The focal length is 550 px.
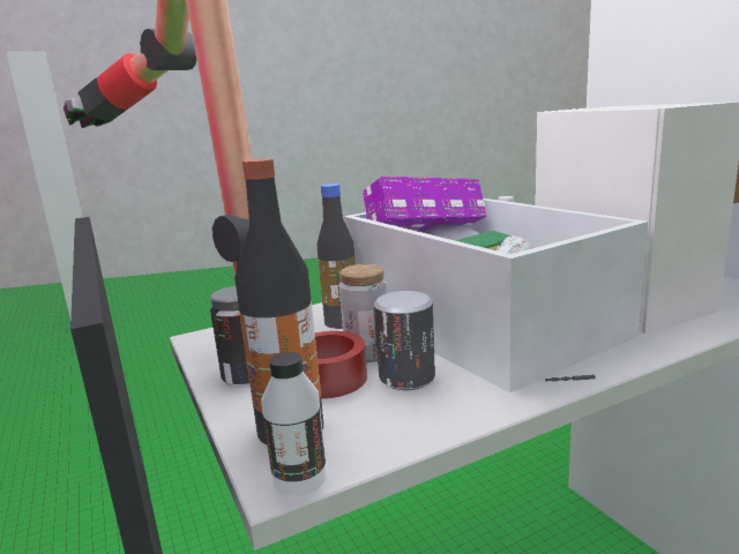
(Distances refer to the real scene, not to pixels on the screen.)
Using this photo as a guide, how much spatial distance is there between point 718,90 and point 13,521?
198.2 centimetres

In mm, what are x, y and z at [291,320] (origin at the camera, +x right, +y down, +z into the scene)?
(-79, 44, 557)

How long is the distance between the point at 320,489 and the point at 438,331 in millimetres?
314

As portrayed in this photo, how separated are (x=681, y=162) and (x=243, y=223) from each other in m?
0.605

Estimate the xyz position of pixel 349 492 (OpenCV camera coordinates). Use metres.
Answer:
(-0.019, 0.205, 0.527)

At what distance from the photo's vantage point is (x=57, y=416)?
209.0 cm

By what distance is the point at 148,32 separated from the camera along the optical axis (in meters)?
0.931

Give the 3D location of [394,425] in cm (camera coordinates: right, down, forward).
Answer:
(2.8, 16.7, 62.2)

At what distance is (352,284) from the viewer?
0.744 metres

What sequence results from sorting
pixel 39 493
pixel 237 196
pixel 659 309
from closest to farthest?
pixel 237 196
pixel 659 309
pixel 39 493

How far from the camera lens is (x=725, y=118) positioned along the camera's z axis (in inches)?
30.27

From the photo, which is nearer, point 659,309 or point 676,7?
point 659,309

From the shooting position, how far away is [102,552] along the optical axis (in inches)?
55.42

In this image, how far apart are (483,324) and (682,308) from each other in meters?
0.359

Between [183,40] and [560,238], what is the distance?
69.9 cm

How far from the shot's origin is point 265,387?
576 mm

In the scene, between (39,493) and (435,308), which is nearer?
(435,308)

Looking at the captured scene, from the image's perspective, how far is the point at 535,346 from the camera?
681 mm

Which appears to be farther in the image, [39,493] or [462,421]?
[39,493]

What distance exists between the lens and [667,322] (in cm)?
82.5

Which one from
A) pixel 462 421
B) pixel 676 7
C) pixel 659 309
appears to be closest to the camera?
pixel 462 421

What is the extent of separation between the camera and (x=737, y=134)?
0.787m

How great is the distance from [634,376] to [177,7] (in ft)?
2.738
